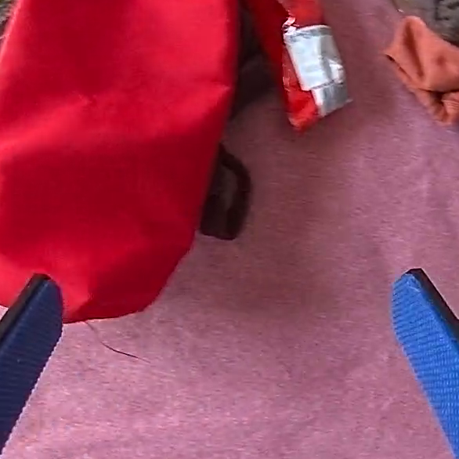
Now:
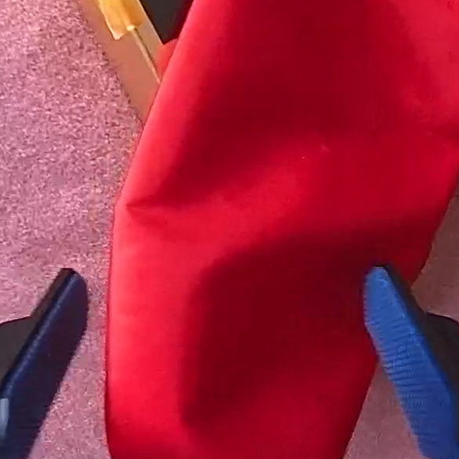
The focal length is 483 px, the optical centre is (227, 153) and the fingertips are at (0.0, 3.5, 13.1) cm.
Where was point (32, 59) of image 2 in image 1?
out of view
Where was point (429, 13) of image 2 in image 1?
[177, 4]
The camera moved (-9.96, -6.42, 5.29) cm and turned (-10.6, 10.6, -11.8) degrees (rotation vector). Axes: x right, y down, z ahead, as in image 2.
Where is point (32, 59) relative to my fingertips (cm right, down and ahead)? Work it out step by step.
In image 1: out of view, so can't triangulate
Depth by eye ~ 11.8 cm
Right of the camera ~ -5.1 cm
Down from the camera ~ -2.4 cm
Offset = (right, down, depth) - fingertips = (-5.1, -2.4, 11.8) - (0.0, 3.5, 13.1) = (-5.1, -5.9, -1.3) cm
Between the fingers? no
